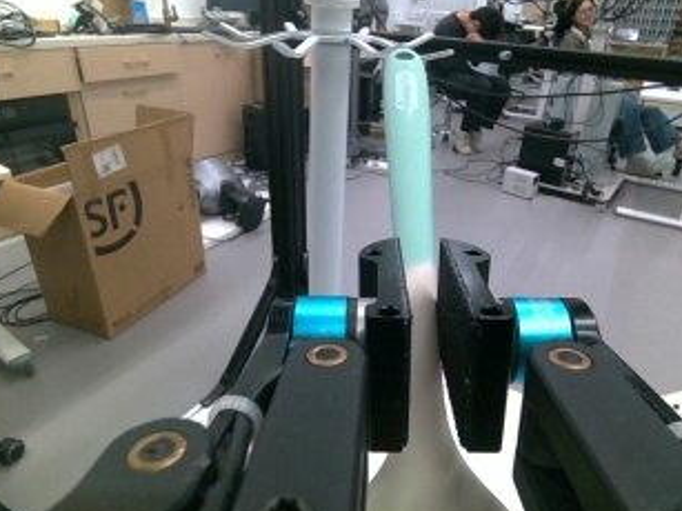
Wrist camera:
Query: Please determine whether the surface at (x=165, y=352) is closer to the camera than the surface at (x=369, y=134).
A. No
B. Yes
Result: B
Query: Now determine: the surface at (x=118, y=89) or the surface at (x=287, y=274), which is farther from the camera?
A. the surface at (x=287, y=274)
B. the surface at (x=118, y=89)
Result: B
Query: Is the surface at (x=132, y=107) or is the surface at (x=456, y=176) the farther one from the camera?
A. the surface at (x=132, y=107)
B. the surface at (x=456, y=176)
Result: B
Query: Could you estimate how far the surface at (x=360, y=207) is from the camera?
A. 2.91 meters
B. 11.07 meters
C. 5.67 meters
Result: A
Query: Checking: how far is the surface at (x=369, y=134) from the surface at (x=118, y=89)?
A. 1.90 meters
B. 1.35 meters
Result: A
